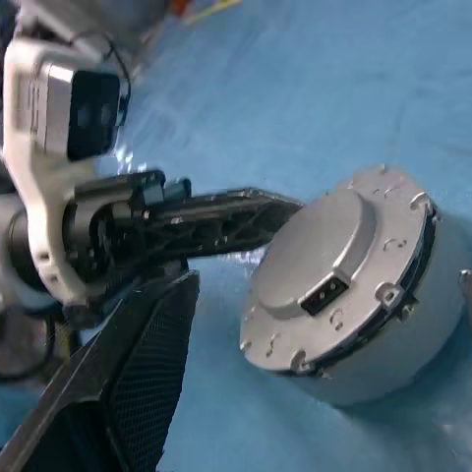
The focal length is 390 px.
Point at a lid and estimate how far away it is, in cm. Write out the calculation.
Position in the image: (319, 262)
Edge pixels: (241, 343), (426, 195)
Size in pixels = √((426 - 241)² + (343 - 195)²) = 237 px
Real size ≈ 9.0 cm
Depth = focal length × real size / size in pixels = 390 × 9.0 / 237 = 14.8 cm
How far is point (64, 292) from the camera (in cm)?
16.3
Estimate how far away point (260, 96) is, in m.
0.390
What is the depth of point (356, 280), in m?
0.131
